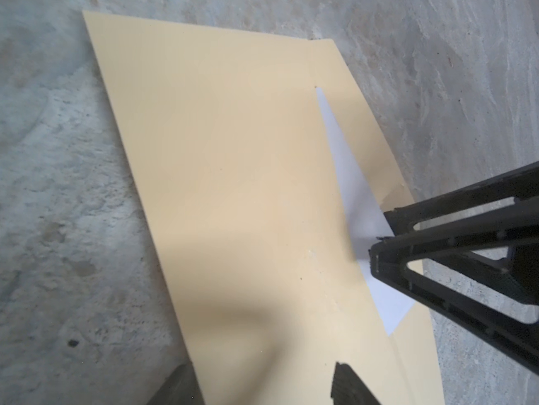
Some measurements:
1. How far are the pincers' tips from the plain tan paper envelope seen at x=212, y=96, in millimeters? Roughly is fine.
106
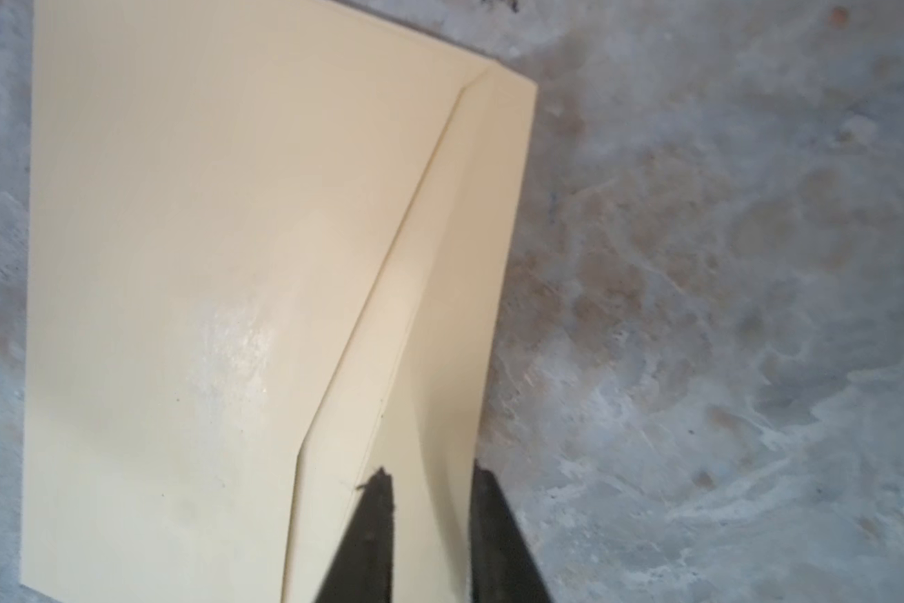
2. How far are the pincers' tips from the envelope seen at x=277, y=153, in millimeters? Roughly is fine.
81
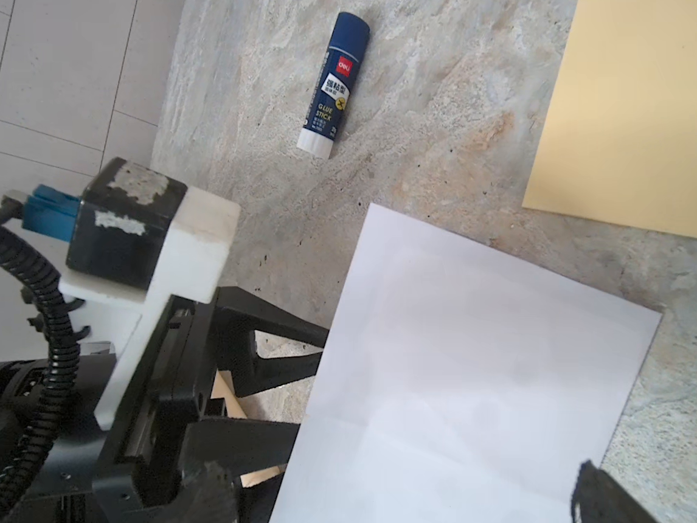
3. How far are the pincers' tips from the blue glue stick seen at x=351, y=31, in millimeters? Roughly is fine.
290
